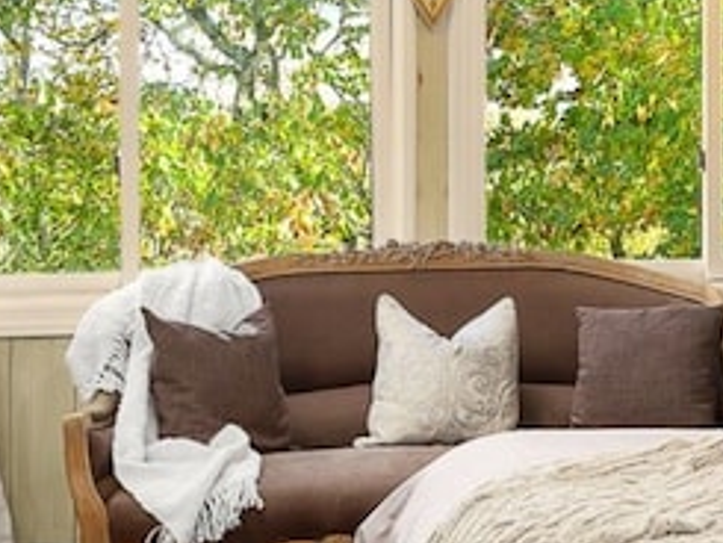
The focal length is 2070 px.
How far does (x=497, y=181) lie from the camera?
633 cm

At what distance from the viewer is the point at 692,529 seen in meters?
3.06

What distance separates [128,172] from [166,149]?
0.46 feet

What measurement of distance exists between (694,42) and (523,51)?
55 centimetres

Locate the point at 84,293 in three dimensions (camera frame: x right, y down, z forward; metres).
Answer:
(-0.83, 0.07, 6.16)

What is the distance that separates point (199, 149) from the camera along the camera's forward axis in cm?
624

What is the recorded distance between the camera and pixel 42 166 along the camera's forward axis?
6.20 m

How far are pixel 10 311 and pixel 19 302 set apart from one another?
4 cm

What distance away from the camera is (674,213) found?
21.1ft

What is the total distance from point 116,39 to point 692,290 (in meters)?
1.86

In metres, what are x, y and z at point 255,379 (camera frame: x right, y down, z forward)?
(-0.28, 0.28, 5.44)

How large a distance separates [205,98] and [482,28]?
86 cm

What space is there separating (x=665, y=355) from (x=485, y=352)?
0.48 metres

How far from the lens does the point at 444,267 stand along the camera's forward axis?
232 inches

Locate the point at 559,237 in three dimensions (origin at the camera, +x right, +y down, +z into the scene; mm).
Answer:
(609, -105, 6375)

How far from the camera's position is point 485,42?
20.6 feet

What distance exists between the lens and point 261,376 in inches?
215

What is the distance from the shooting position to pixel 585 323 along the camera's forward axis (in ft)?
18.5
